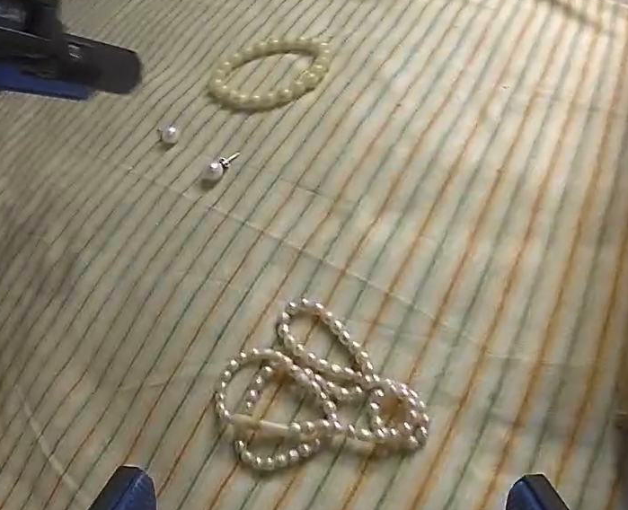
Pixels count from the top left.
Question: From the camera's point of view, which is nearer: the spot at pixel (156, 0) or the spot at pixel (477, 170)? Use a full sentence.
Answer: When the spot at pixel (156, 0) and the spot at pixel (477, 170) are compared by distance to the camera, the closer is the spot at pixel (477, 170).

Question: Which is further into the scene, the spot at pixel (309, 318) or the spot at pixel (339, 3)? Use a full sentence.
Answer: Out of the spot at pixel (309, 318) and the spot at pixel (339, 3), the one further from the camera is the spot at pixel (339, 3).

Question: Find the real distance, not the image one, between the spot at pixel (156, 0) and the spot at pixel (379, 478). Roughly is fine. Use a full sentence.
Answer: Taking depth into account, the spot at pixel (156, 0) and the spot at pixel (379, 478) are 34 cm apart.

